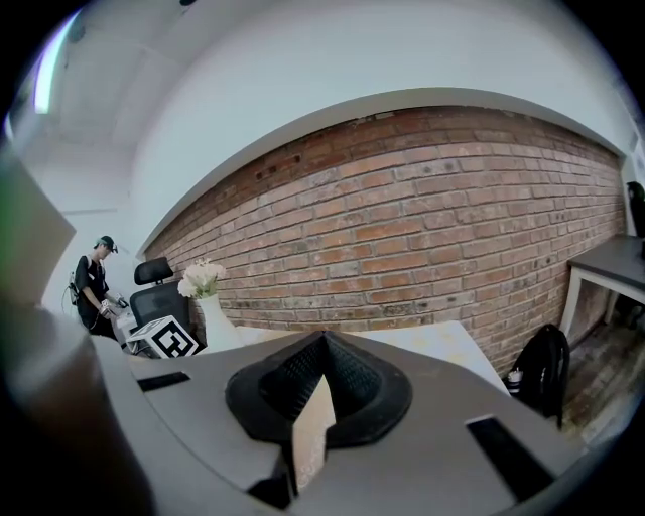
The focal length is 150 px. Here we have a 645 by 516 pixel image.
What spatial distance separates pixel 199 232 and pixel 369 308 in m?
1.077

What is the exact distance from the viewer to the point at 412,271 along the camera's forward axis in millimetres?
490

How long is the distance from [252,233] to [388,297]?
0.648 metres

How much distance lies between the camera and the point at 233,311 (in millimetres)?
809

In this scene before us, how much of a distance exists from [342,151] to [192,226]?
102.5 cm

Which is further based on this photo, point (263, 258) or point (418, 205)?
point (263, 258)

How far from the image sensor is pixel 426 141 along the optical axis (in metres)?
0.402

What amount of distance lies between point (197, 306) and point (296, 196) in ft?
3.791

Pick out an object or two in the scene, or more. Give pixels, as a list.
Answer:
- person [96, 287]

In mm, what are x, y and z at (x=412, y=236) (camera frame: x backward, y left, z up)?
(-475, -303, 69)

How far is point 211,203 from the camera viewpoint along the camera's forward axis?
744 mm

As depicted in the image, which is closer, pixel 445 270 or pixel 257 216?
pixel 445 270

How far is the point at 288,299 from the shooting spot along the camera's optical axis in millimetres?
662

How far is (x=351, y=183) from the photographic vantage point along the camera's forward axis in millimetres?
511

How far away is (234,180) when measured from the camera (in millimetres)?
668

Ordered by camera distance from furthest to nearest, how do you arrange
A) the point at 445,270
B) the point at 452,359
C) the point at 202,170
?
the point at 202,170 > the point at 445,270 > the point at 452,359

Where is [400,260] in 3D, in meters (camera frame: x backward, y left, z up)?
(-0.498, -0.267, -0.014)

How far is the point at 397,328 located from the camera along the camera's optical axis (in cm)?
53.2
